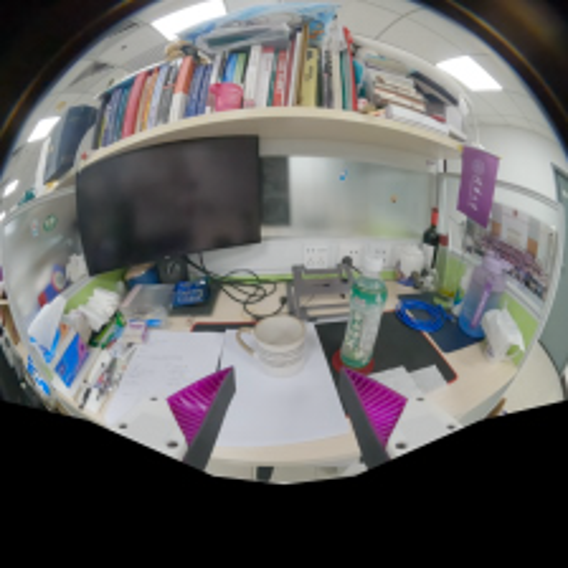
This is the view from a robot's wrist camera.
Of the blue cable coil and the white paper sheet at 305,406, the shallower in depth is the white paper sheet.
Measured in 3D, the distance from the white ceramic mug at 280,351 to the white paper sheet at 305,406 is 4.2 in.
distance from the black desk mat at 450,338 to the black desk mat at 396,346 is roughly 6.5 in
